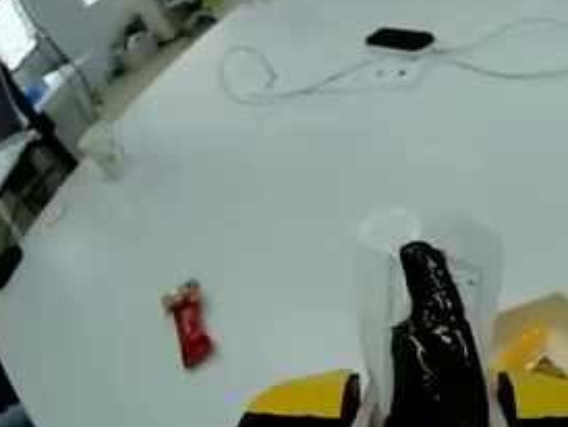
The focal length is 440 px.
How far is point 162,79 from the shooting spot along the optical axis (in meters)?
1.01

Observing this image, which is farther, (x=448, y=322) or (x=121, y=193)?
(x=121, y=193)

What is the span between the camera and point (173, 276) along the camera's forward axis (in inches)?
18.70

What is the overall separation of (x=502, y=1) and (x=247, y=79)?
43.8 centimetres

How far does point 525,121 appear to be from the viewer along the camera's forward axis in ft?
1.19

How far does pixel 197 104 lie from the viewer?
771 millimetres

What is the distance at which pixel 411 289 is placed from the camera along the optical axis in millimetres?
109

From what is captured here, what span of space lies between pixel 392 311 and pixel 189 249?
1.331ft

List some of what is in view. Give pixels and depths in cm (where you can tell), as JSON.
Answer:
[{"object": "red snack bar", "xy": [187, 324], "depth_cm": 39.5}, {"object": "cable", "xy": [560, 65]}, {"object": "clear wrapper", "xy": [434, 330]}]

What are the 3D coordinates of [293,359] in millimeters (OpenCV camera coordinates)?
(2, 113, 330)

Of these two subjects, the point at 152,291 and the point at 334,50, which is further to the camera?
the point at 334,50

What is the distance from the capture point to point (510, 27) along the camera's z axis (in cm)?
47.8

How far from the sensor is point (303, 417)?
0.08m

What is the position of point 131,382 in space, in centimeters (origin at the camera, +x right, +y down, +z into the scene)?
(-16.5, 16.7, 40.6)

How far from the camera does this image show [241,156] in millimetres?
568

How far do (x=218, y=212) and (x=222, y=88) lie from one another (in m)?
0.34

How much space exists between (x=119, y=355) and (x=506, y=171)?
0.43 metres

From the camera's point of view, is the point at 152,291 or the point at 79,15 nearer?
the point at 152,291
